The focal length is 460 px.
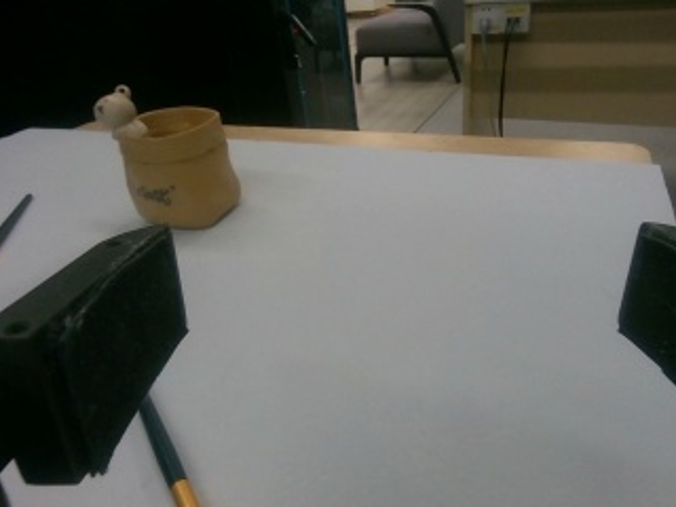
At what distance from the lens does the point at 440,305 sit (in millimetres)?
254

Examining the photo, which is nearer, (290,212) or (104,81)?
(290,212)

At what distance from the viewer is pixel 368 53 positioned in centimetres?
340.0

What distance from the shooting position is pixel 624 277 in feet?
0.817

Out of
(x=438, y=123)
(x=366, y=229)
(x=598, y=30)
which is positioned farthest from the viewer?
(x=438, y=123)

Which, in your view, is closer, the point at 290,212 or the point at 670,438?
the point at 670,438

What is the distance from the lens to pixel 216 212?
14.60 inches

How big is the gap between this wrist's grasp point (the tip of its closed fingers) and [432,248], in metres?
0.198

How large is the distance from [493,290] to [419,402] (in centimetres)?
8.8

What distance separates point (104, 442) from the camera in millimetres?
70

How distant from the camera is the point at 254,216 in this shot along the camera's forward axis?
1.241 feet

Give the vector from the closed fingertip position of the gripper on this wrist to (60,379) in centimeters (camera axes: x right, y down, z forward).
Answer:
(-5.3, 1.0, -4.9)

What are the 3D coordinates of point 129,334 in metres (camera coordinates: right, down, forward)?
(-0.034, 0.013, 0.077)

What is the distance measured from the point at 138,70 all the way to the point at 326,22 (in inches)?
32.54

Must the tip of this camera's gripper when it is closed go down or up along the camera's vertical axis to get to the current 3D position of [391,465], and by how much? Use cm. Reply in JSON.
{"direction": "down", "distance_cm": 7.7}

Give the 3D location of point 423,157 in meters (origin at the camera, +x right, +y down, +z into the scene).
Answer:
(0.082, -0.092, 0.435)

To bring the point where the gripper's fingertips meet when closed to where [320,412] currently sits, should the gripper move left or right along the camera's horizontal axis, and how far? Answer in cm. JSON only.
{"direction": "left", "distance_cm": 2.4}

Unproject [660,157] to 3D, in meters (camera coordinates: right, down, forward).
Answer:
(1.364, -0.408, 1.844)

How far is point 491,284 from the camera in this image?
0.262 meters

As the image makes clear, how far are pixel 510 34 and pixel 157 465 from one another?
1.541 meters

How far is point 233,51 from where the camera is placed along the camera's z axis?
1543mm

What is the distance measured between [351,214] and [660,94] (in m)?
1.395

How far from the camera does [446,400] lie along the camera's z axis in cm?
20.1

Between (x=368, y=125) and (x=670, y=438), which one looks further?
(x=368, y=125)

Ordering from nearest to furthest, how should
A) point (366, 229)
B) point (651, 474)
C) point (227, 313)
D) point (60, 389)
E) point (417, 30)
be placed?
point (60, 389)
point (651, 474)
point (227, 313)
point (366, 229)
point (417, 30)

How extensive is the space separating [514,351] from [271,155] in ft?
1.145

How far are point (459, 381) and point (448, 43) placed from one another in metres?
3.516
